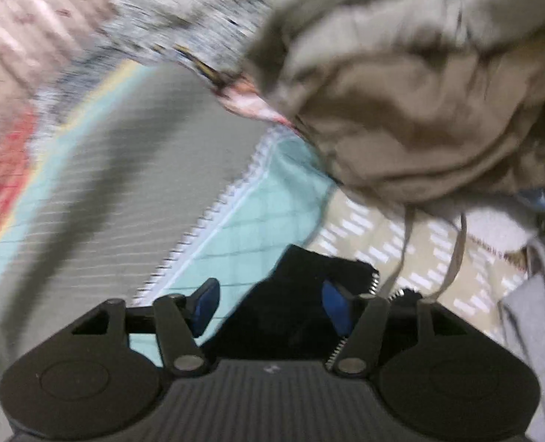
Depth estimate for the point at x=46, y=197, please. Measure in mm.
around 223 mm

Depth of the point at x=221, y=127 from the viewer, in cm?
around 24.0 cm

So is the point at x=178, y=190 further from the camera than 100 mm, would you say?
yes

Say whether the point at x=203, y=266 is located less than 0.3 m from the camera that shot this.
yes

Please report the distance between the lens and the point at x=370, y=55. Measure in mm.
around 96 mm

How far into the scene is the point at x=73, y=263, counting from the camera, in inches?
around 9.0 in

